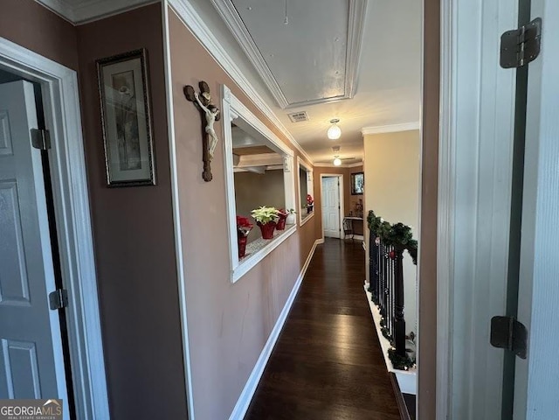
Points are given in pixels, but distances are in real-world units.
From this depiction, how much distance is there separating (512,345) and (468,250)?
10.2 inches

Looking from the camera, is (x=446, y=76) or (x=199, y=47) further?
(x=199, y=47)

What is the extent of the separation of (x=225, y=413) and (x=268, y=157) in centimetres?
401

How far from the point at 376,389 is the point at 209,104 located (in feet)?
7.68

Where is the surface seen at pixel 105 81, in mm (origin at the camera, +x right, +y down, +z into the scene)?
(-803, -590, 1065)

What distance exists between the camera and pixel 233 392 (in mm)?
1564

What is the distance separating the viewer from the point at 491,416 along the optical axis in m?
0.67

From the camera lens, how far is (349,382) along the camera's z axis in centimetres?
187

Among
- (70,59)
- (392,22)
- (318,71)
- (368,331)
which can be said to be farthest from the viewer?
(368,331)

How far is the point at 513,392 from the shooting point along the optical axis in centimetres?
65

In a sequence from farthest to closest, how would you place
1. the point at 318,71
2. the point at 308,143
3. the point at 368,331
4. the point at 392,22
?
the point at 308,143 → the point at 368,331 → the point at 318,71 → the point at 392,22

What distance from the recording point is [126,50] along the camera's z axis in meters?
1.04

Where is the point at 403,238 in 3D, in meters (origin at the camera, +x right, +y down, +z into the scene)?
(0.99, 0.23, 1.84)

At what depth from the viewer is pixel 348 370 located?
2.00 metres

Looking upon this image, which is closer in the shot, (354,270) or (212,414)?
(212,414)

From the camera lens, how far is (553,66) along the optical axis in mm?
521

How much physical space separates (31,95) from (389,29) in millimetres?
1820

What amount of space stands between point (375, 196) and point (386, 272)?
1391 mm

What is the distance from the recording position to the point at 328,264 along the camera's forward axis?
5012 mm

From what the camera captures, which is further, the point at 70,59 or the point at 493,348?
the point at 70,59

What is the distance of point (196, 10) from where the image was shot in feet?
3.76

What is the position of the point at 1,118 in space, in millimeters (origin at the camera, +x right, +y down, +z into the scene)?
(-1240, -407, 1030)

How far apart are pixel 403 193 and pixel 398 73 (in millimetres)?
2050
